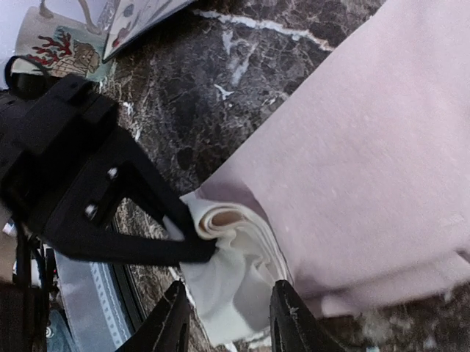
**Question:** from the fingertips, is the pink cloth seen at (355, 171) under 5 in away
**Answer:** Yes

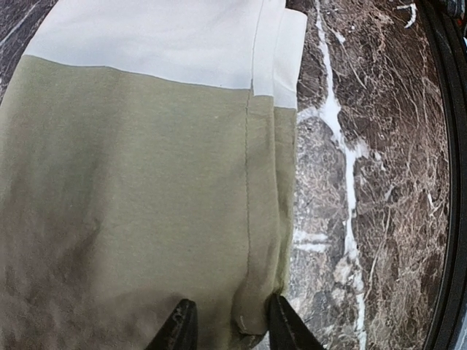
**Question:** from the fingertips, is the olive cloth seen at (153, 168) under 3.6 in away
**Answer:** Yes

